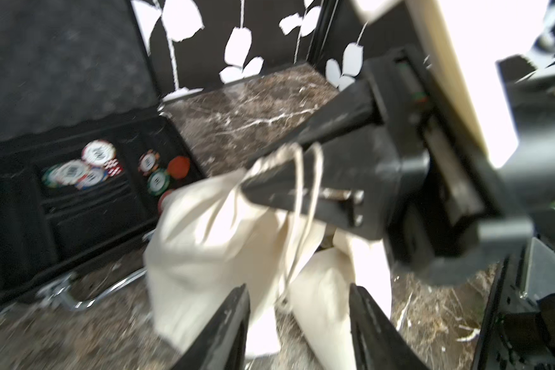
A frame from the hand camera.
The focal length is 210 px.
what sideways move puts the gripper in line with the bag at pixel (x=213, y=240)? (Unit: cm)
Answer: left 5.1 cm
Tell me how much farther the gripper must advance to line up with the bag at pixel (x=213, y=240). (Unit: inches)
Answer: approximately 1.3 in
